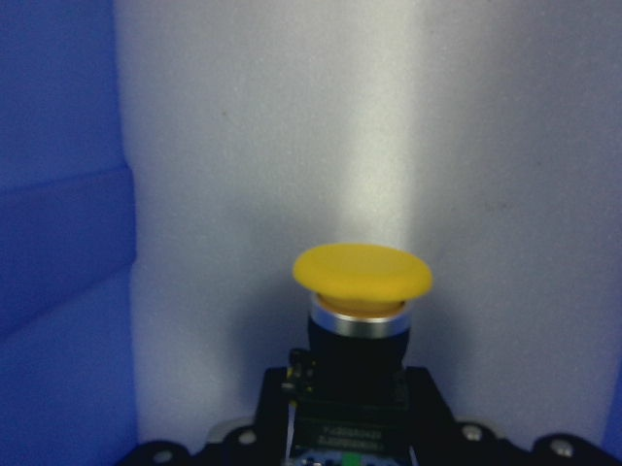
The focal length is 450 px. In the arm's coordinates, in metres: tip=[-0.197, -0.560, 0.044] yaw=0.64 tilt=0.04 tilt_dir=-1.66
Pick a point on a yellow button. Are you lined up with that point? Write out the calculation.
Yellow button: at (362, 277)
Where the gripper would land: (346, 395)
Offset right in the picture ≈ 0.005 m
Offset up in the picture ≈ 0.046 m
Picture right, in the arm's axes = (cos(yaw), sin(yaw)) = (cos(0.64), sin(0.64)) = (0.802, 0.597)
Picture up, in the arm's axes = (-sin(yaw), cos(yaw)) = (-0.597, 0.802)
Move = offset right × picture right + offset up × picture up = 0.005 × (0.802, 0.597) + 0.046 × (-0.597, 0.802) = (-0.023, 0.040) m
Target = tip + move = (-0.197, -0.560) + (-0.023, 0.040) = (-0.220, -0.520) m
Distance to move = √((-0.023)² + 0.040²) = 0.046 m
Lined up (within 0.02 m)? 0.046 ≥ 0.02, so no
